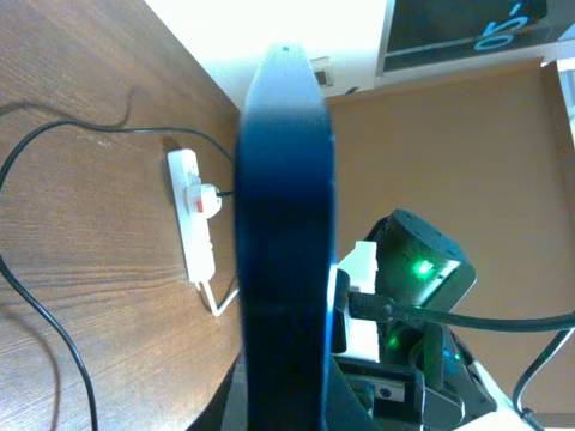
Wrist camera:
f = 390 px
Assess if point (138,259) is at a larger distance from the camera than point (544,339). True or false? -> False.
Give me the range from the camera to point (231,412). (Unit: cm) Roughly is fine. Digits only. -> 6
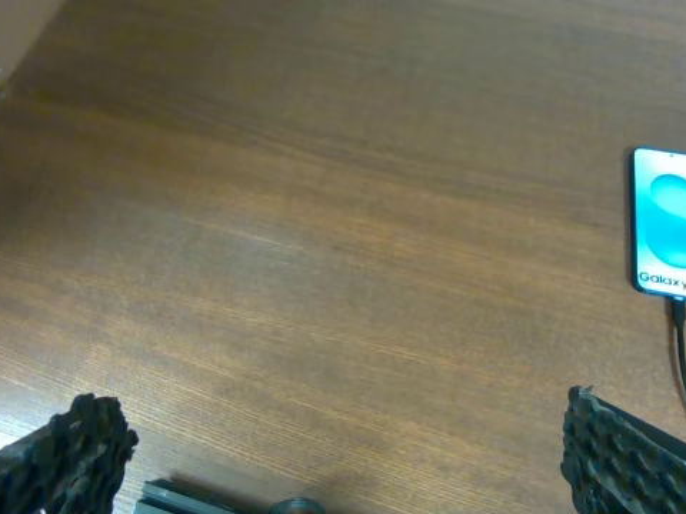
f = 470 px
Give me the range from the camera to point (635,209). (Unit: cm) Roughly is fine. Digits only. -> 44
